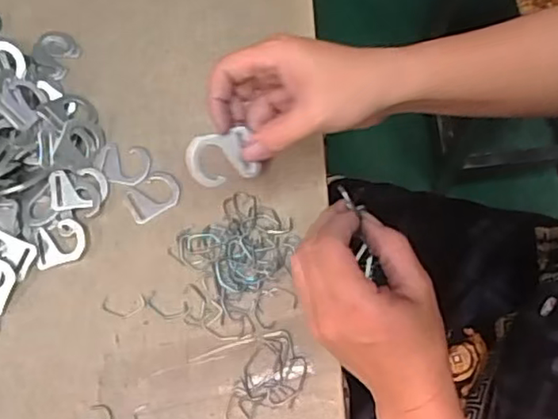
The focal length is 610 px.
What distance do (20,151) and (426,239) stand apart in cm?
40.9

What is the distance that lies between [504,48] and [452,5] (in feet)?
3.891

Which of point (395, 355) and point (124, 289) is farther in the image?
point (124, 289)

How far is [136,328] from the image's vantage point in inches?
18.55

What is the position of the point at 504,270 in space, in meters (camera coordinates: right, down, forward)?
(0.219, 0.059, 0.577)

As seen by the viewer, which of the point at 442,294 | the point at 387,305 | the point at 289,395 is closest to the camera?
the point at 387,305

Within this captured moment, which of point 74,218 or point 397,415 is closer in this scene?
point 397,415

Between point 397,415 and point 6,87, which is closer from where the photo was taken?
point 397,415

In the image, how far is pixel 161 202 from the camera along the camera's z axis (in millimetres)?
508

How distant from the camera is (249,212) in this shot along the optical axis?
49.5 cm

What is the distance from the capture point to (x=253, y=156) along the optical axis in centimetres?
40.0

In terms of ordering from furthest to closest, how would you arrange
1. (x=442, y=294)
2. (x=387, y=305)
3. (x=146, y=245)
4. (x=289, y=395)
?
1. (x=442, y=294)
2. (x=146, y=245)
3. (x=289, y=395)
4. (x=387, y=305)

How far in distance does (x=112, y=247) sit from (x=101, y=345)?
78mm

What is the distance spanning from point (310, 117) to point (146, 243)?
0.639 feet

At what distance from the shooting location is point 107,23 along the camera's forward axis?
0.580m

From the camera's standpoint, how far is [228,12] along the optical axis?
0.567 metres

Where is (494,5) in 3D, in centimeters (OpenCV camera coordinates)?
(53.1, -50.3, 148.0)

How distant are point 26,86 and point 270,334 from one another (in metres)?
0.289

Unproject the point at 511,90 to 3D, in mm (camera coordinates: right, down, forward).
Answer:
(153, -78, 392)

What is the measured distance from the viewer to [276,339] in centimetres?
45.7

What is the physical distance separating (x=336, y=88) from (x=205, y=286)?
7.65 inches

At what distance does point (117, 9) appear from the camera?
58.4 centimetres

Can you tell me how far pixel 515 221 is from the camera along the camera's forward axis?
62.6 centimetres
